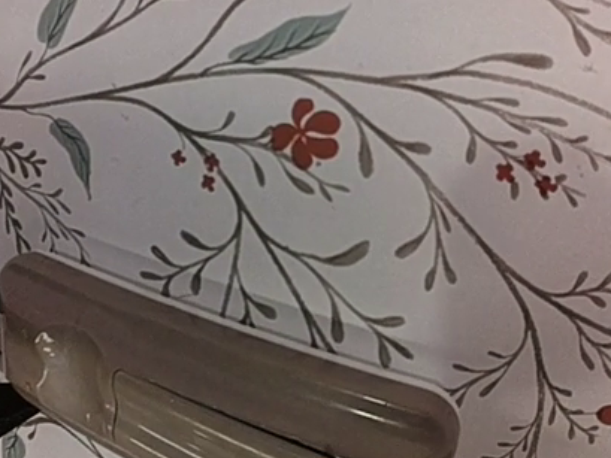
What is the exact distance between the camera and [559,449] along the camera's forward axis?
0.098m

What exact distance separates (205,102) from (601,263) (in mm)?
94

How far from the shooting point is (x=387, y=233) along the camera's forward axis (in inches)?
4.15

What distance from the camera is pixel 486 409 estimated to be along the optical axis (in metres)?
0.103

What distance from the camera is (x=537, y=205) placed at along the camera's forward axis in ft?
0.305

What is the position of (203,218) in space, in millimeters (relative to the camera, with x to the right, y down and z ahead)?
(-25, -3, 122)

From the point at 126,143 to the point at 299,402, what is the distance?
0.259ft

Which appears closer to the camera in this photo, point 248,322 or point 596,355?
point 596,355

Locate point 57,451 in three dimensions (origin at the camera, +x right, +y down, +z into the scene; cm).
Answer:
(-9.4, 8.4, 16.5)

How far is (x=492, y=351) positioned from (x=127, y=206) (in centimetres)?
9.7

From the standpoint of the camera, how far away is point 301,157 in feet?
0.360

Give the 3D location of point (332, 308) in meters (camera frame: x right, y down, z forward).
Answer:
(0.006, 0.018, 0.113)

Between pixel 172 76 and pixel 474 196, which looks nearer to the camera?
pixel 474 196

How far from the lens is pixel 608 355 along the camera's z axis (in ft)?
0.300

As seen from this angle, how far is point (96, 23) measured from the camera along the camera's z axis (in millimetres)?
126

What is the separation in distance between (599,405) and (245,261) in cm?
8.7

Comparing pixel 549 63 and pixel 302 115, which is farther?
pixel 302 115

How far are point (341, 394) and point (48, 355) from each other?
7.7cm

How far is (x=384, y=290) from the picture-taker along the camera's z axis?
0.108m

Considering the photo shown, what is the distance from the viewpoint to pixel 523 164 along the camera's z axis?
9.3cm

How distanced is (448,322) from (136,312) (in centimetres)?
7.1
